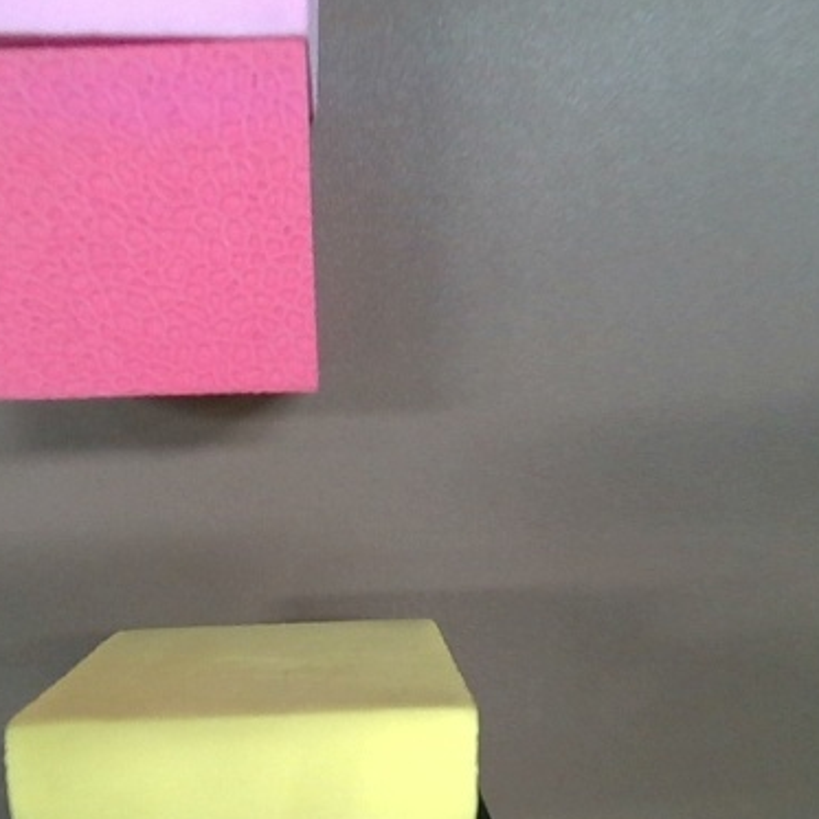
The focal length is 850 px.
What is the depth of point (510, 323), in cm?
20.6
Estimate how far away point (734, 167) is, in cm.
20.0
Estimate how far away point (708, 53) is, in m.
0.195
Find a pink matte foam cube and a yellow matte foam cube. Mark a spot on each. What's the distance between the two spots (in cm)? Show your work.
Pink matte foam cube: at (137, 172), depth ≈ 14.8 cm
Yellow matte foam cube: at (244, 798), depth ≈ 10.6 cm
Offset across the image ≈ 9.6 cm
Depth offset = 14.8 - 10.6 = 4.2 cm
Straight-line distance = √(offset across the image² + depth offset²) = √(9.6² + 4.2²) = 10.5 cm
